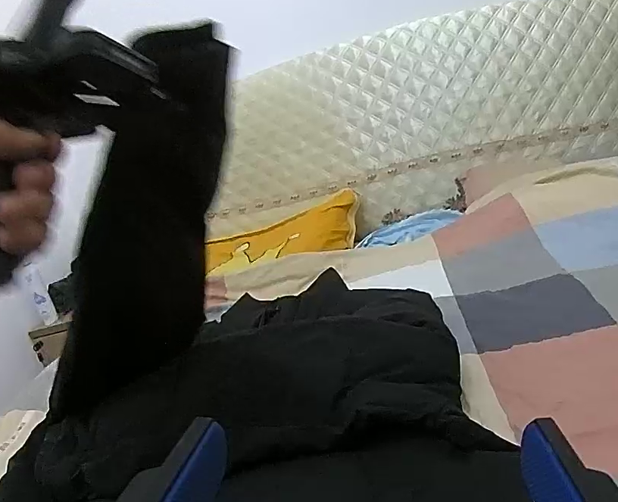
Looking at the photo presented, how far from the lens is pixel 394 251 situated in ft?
3.003

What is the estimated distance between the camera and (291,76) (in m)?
1.195

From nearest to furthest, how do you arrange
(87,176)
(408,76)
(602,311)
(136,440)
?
(136,440), (602,311), (408,76), (87,176)

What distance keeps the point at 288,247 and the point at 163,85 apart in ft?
2.273

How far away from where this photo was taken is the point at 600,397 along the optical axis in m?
0.364

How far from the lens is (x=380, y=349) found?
1.394 feet

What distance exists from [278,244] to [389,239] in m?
0.252

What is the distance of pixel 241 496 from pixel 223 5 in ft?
4.424

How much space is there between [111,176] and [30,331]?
4.492 ft

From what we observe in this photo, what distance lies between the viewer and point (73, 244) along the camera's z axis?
5.617ft

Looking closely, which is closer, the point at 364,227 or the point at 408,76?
the point at 408,76

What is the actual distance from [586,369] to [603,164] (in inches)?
21.42

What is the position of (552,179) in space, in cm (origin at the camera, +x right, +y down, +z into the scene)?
(46.4, -15.0, 80.7)

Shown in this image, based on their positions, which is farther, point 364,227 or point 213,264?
point 364,227

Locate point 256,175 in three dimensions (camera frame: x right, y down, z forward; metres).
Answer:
(-0.149, -0.212, 1.292)

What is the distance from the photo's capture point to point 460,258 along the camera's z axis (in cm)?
78.8

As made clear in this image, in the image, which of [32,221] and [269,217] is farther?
[269,217]

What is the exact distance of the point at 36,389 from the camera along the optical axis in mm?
889

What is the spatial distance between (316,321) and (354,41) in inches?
36.05

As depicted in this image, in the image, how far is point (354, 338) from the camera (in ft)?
1.430

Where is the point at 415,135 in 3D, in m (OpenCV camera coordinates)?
(0.260, -0.294, 1.125)

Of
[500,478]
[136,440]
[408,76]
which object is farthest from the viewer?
[408,76]

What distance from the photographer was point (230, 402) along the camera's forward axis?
0.402 meters
